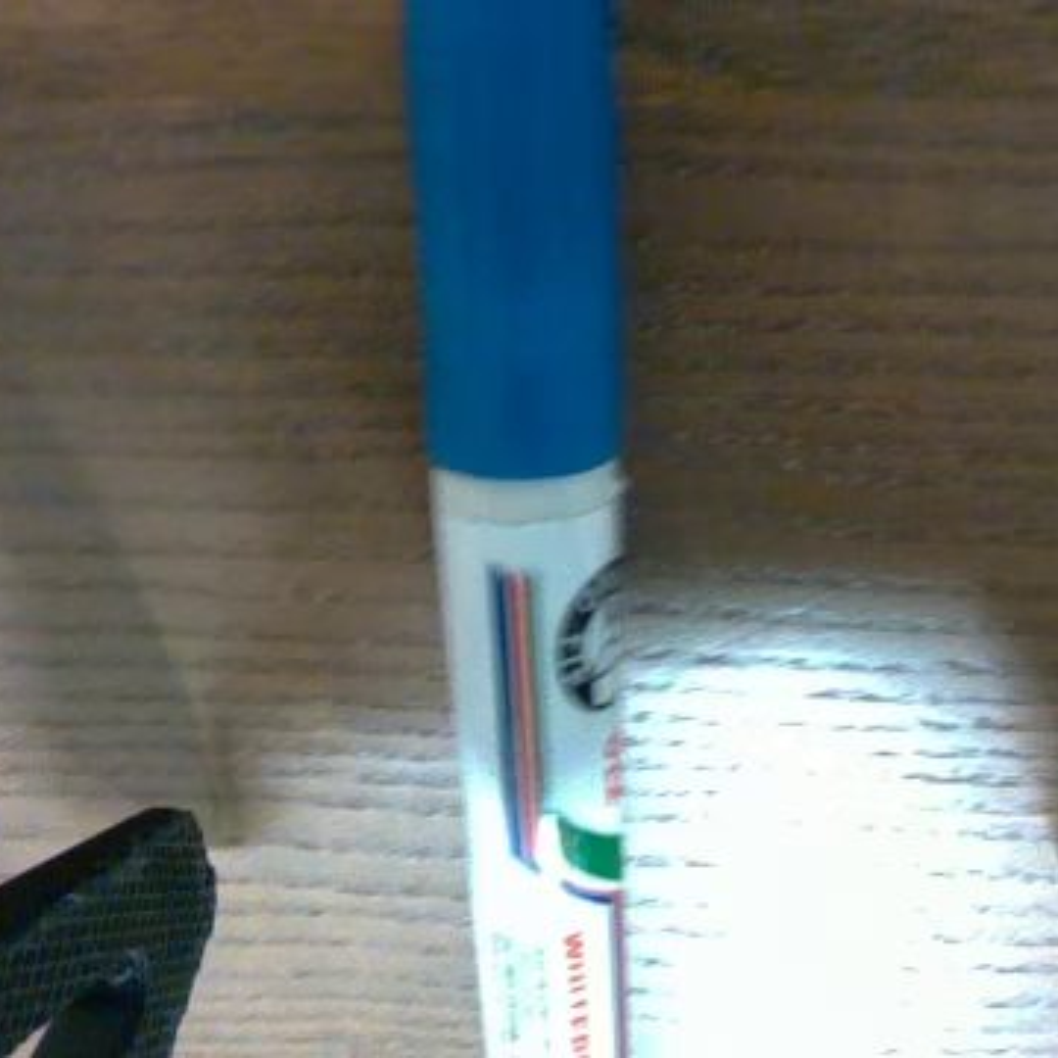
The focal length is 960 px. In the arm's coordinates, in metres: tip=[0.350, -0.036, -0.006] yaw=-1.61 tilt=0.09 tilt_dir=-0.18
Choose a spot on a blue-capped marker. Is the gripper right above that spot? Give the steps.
Blue-capped marker: pixel (509, 57)
Spot straight below the gripper: (635, 868)
Error right in the picture ≈ -0.009 m
Error up in the picture ≈ 0.073 m
Picture right, in the arm's axes = (cos(yaw), sin(yaw)) = (cos(-1.61), sin(-1.61)) = (-0.039, -0.999)
Picture up, in the arm's axes = (-sin(yaw), cos(yaw)) = (0.999, -0.039)
Move = error right × picture right + error up × picture up = -0.009 × (-0.039, -0.999) + 0.073 × (0.999, -0.039) = (0.073, 0.006) m
New position = tip + move = (0.350, -0.036) + (0.073, 0.006) = (0.423, -0.030) m
Distance to move = √(0.073² + 0.006²) = 0.073 m
Lined up (within 0.02 m)? 0.073 ≥ 0.02, so no
